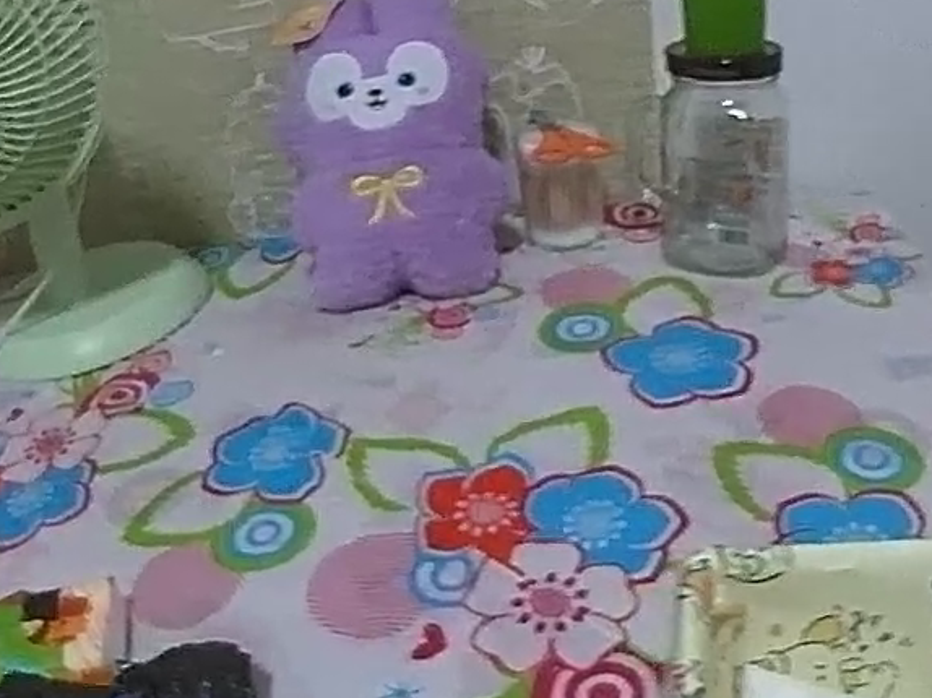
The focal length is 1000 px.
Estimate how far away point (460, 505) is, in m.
0.45
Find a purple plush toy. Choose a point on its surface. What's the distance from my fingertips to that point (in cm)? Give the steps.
Where the fingertips would meet: at (577, 689), depth ≈ 12.9 cm
Purple plush toy: at (382, 109), depth ≈ 59.3 cm
Forward = object depth - fingertip depth = 59.3 - 12.9 = 46.4 cm
Right of the fingertips ≈ -11.7 cm
Down from the fingertips ≈ -22.5 cm
Total distance = √(forward² + right² + down²) = √(46.4² + (-11.7)² + (-22.5)²) = 52.9 cm
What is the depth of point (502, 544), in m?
0.43
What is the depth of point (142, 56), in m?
0.66
